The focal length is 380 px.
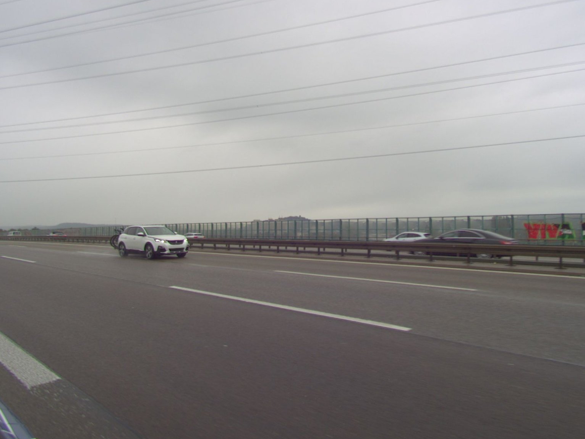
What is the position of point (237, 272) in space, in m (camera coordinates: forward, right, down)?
(11.69, -1.66, 1.58)

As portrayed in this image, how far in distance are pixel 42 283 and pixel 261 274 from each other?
18.9ft

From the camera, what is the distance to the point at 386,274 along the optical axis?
10243 mm

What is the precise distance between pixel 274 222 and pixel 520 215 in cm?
2708

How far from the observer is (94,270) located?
1327 cm

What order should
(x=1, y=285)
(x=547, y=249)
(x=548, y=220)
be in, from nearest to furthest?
(x=1, y=285), (x=547, y=249), (x=548, y=220)

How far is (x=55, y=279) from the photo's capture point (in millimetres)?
10893

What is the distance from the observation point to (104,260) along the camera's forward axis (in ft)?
58.2

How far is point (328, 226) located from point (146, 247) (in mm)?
25638

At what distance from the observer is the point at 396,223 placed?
36600 millimetres

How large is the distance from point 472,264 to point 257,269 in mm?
6890

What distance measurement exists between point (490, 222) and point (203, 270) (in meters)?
26.8

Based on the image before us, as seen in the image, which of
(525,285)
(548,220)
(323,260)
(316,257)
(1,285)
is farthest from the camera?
(548,220)

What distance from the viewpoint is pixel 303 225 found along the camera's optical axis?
44912 mm

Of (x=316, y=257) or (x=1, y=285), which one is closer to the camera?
(x=1, y=285)

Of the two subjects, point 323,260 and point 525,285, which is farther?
point 323,260

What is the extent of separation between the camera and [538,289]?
7.73 meters

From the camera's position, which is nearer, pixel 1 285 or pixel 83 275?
pixel 1 285

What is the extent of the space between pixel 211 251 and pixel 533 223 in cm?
2417

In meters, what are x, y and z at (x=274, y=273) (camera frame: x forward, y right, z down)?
(11.13, -0.50, 1.54)

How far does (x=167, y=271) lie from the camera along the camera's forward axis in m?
12.4

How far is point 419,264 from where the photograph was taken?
12.9 m

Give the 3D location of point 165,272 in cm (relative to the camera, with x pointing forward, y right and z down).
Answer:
(1193, -394, 161)
